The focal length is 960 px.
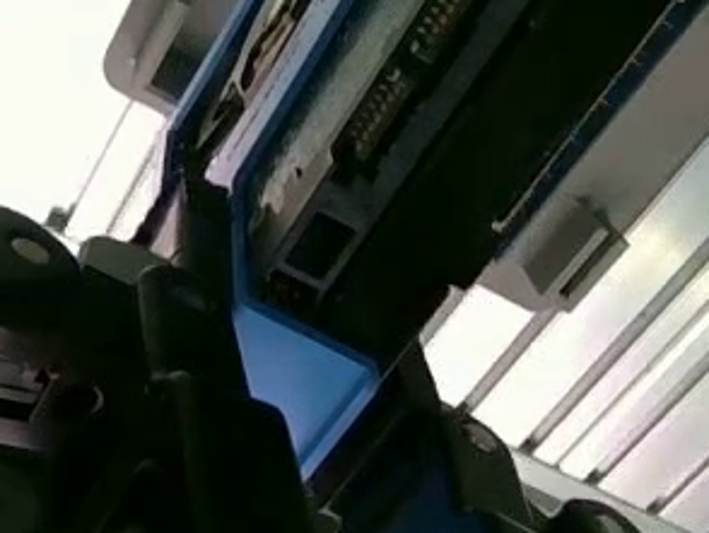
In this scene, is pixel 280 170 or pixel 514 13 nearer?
pixel 514 13

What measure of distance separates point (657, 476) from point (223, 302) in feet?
1.312

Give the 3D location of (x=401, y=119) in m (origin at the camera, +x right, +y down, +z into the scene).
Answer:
(0.006, -0.019, 0.125)

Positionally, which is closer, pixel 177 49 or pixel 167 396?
pixel 167 396

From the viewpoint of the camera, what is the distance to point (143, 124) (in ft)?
1.170

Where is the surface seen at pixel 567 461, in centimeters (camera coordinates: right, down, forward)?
(10.0, 9.3, 46.4)

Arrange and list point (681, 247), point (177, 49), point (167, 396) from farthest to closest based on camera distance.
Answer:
1. point (681, 247)
2. point (177, 49)
3. point (167, 396)

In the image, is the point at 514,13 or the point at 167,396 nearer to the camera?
the point at 167,396

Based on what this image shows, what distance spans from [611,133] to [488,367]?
11.5 centimetres

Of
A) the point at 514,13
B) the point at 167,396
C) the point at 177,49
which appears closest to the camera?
the point at 167,396

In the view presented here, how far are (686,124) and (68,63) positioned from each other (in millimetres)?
231

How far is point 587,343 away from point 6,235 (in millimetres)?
356

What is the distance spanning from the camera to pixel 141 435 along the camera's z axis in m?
0.096

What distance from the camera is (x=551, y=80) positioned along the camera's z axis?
12.0 cm

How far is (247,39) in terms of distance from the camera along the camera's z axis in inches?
8.12

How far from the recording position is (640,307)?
42.7 cm

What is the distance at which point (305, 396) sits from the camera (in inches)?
5.16

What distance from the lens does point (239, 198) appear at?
0.155m

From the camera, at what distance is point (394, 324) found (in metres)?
0.132

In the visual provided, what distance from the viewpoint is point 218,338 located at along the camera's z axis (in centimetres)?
11.2

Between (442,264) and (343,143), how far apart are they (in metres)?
0.021

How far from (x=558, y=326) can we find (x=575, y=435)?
62mm

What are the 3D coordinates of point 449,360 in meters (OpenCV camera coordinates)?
(0.041, 0.041, 0.426)
